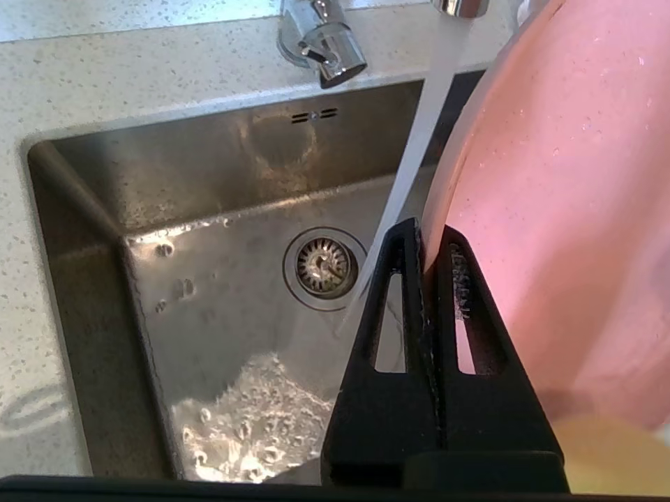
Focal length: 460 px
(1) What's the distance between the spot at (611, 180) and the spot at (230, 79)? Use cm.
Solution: 37.7 centimeters
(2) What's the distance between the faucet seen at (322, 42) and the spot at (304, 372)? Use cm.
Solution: 37.8 centimeters
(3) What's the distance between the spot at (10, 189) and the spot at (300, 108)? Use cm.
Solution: 26.0 centimeters
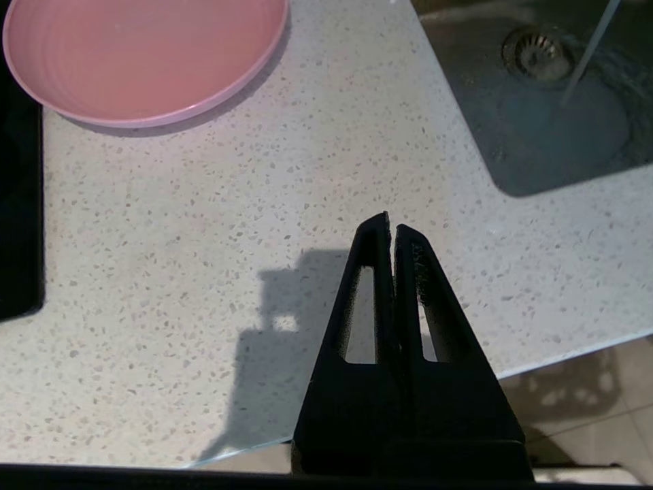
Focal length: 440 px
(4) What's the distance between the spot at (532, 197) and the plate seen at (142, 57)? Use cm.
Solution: 29.8 centimeters
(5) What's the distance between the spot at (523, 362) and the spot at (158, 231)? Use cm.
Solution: 23.3 centimeters
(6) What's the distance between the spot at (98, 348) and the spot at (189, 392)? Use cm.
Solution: 6.1 centimeters
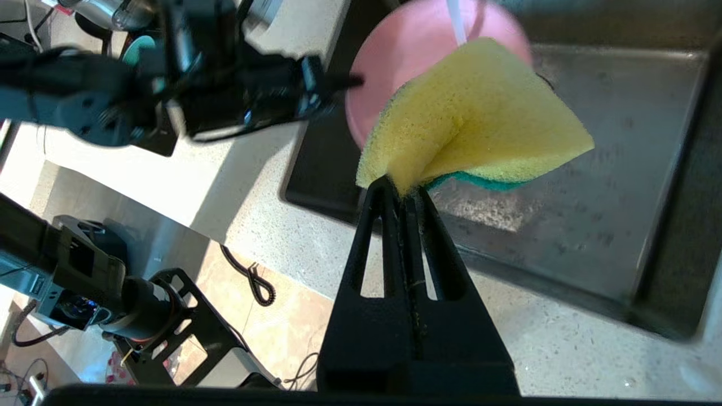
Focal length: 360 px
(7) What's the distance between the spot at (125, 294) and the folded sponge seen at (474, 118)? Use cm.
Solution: 58.3 centimeters
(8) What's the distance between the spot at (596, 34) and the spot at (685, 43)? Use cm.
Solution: 11.0 centimeters
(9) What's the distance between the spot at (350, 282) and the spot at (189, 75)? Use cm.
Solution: 29.5 centimeters
